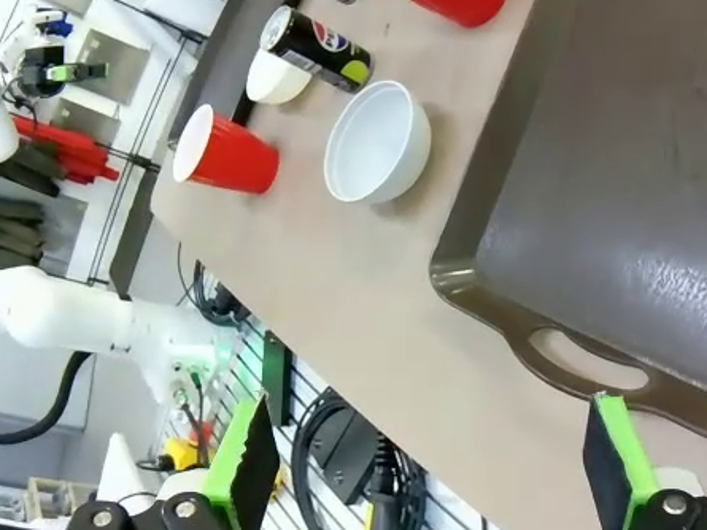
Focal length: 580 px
How far is point (67, 241) from me, looking through this camera? Measure in cm. Leave out the unit.
Answer: 393
Quick sanity check: point (440, 295) more than 16 cm out from the camera? Answer yes or no.
Answer: yes
is point (582, 303) behind point (323, 411) depth-wise
Answer yes or no.
Answer: no
Give me the range from the camera to point (104, 27). Measure in cm. Leave out the unit.
Answer: 343
Depth estimate for point (112, 253), please. Measure in cm. Leave out the unit.
Answer: 413
Estimate how far from the lens point (80, 257) is. Measure in cm. Leave out the unit.
Answer: 401
Between point (582, 303) and point (80, 257), how far is it? Measure in cm. Leave out the unit.
Answer: 428
